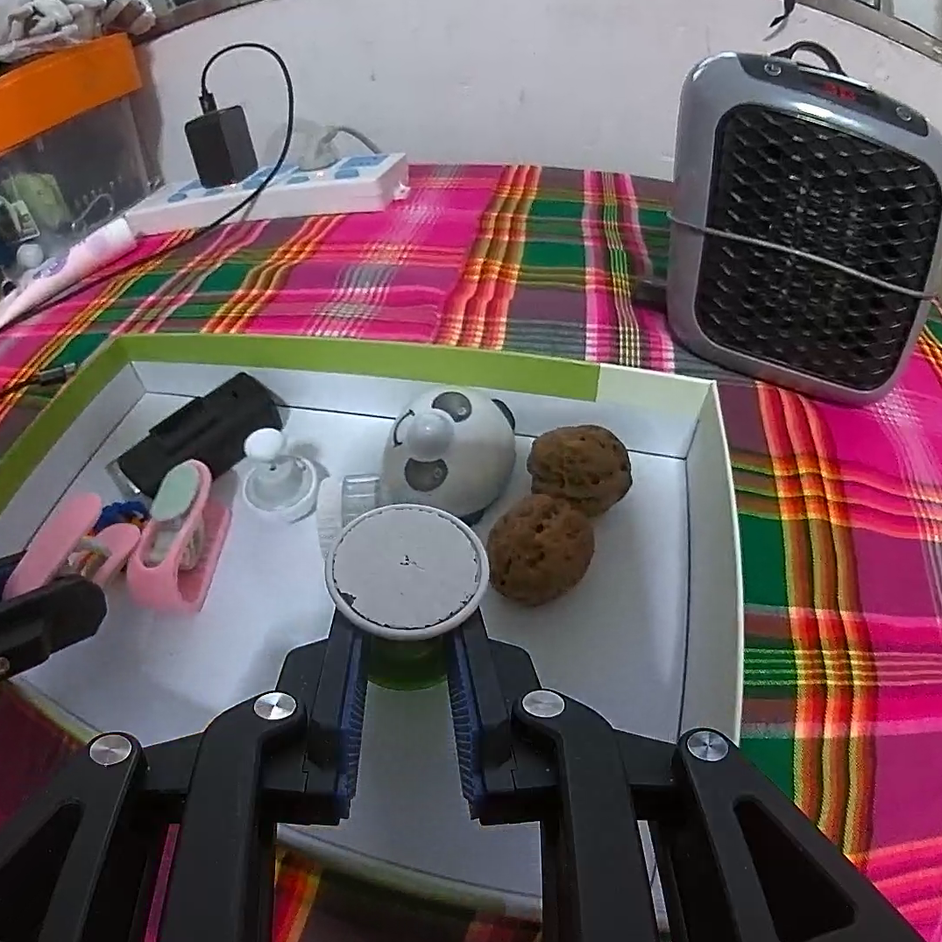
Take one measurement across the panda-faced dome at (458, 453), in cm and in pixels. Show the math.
Actual size: about 4.0 cm
Edge pixels: (386, 440), (515, 464)
Size in the image = sqrt((515 - 386)^2 + (464 - 440)^2) = 131 px
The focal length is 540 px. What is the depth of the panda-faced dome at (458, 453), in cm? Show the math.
Depth = focal length * actual size / size in the image = 540 * 4.0 / 131 = 16.5 cm
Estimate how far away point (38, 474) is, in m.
0.182
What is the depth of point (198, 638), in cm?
14.8
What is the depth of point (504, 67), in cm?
38.6
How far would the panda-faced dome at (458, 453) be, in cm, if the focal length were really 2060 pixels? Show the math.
Depth = focal length * actual size / size in the image = 2060 * 4.0 / 131 = 62.9 cm
